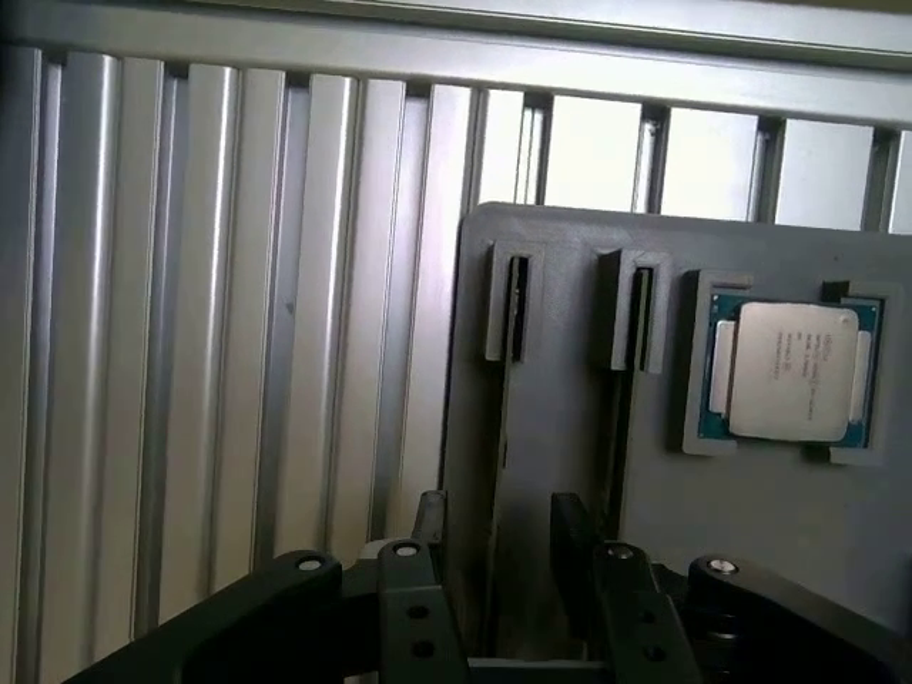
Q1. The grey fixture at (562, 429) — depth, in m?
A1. about 0.184 metres

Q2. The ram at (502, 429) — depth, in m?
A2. about 0.177 metres

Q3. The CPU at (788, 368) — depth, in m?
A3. about 0.170 metres

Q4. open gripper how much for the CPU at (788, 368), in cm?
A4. about 5.4 centimetres

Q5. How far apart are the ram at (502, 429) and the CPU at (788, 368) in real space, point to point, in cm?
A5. about 9.0 centimetres

